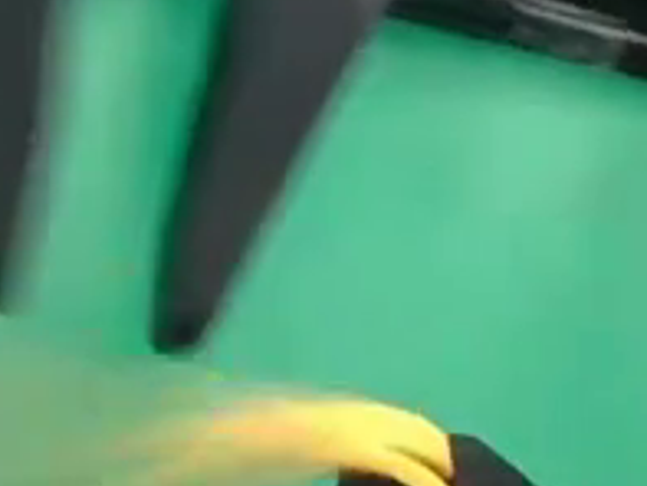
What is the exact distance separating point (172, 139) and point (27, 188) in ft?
0.83

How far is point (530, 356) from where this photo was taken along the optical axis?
0.32 metres

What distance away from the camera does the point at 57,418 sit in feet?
0.81

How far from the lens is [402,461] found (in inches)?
3.77

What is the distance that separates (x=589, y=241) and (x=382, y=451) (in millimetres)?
290

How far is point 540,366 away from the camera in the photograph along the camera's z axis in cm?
31.3

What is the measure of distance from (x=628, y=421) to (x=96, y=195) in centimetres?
16.8

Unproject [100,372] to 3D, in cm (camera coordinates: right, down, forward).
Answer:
(-5.5, 3.2, 26.2)

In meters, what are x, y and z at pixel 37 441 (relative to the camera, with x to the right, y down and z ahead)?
(-0.064, 0.045, 0.239)

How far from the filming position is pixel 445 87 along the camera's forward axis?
0.44 m

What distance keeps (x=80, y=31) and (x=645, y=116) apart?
0.24m

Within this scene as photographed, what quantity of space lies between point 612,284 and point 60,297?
7.26 inches

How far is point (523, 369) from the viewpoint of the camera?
310 millimetres

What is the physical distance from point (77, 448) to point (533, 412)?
0.418 ft

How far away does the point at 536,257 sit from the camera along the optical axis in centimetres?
35.8

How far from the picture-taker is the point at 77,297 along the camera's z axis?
27.9 cm

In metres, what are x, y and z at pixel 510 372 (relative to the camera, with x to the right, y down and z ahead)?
(0.054, 0.038, 0.308)

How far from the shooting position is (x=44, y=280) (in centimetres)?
28.1
